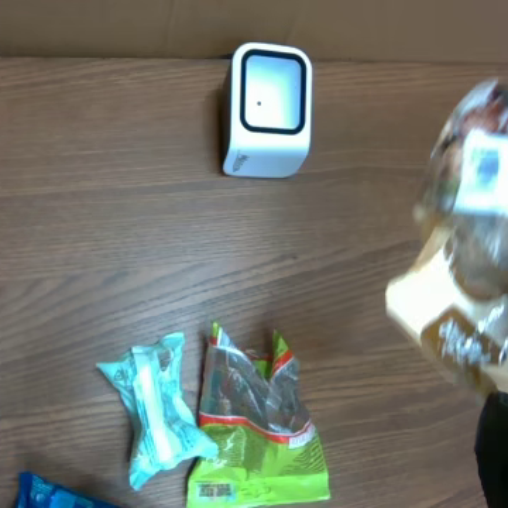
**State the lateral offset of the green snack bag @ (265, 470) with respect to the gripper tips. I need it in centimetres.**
3.4 cm right

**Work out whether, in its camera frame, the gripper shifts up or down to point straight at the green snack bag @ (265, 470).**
down

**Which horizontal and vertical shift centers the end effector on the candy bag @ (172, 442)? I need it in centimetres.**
5.0 cm left and 25.3 cm down

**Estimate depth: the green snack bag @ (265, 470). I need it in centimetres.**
around 42.6 cm

